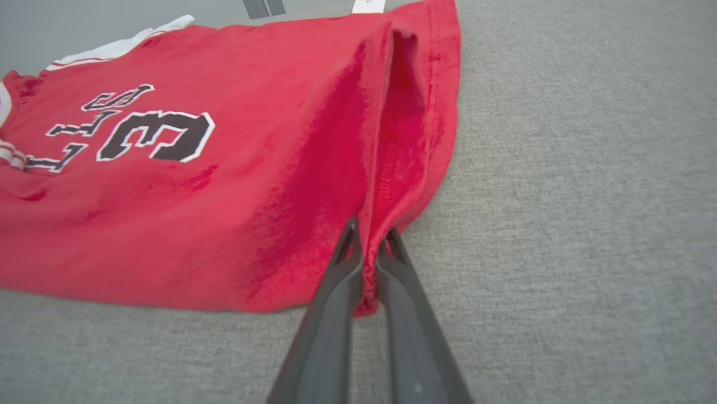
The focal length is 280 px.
deeper object, point x=663, y=156 vs point x=639, y=47	point x=639, y=47
point x=153, y=116 camera distance	17.4 centimeters
line length point x=153, y=116 to point x=448, y=97	18.1 centimeters
how much farther point x=448, y=97 is than point x=566, y=221	3.7 centimeters
farther from viewpoint point x=246, y=108 vs point x=105, y=64	point x=105, y=64
distance from point x=639, y=47 to point x=105, y=64	42.2 centimeters
